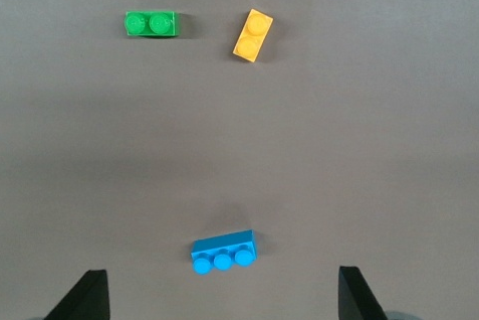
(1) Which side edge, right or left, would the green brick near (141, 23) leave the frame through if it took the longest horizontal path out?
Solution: right
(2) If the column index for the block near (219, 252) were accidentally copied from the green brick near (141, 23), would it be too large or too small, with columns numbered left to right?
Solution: too small
